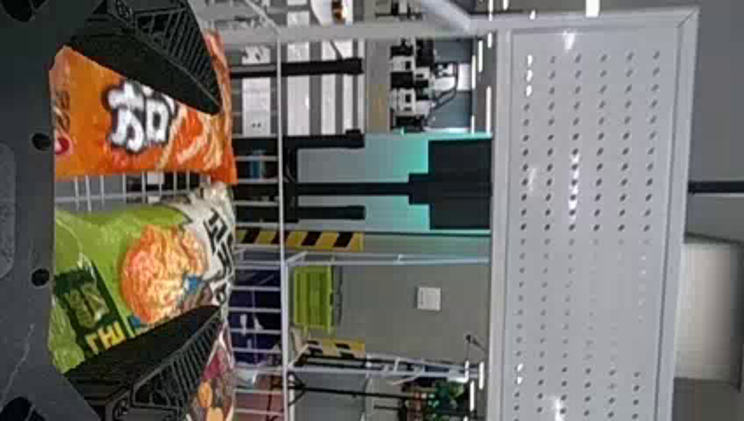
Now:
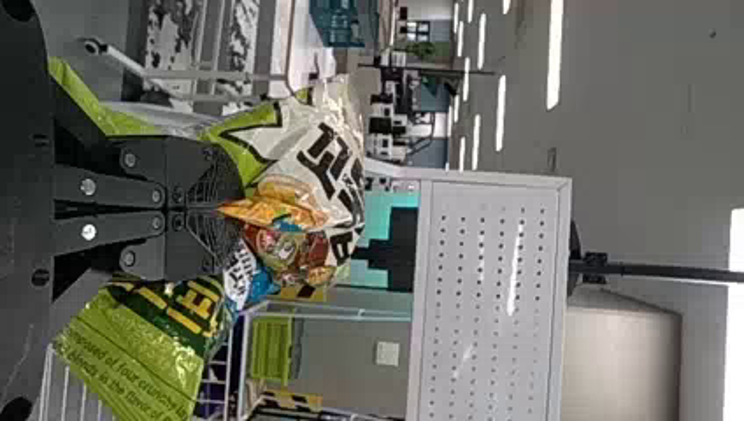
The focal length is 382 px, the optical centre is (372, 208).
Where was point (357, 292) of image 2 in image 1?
[393, 240]
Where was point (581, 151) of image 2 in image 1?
hidden
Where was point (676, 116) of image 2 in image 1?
out of view
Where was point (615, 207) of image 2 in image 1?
hidden
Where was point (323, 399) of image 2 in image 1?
[366, 344]
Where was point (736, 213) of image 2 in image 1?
out of view
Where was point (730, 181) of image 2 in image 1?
out of view
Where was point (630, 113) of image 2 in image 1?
hidden
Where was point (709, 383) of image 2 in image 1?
out of view
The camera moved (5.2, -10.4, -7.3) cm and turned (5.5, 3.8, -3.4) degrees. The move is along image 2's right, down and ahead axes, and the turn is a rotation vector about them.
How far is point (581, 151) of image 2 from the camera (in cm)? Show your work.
Same point in image 1: hidden, so can't triangulate
Depth by eye ≈ 334.2 cm
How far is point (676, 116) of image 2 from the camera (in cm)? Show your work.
Same point in image 1: out of view, so can't triangulate
Depth by eye ≈ 220.8 cm
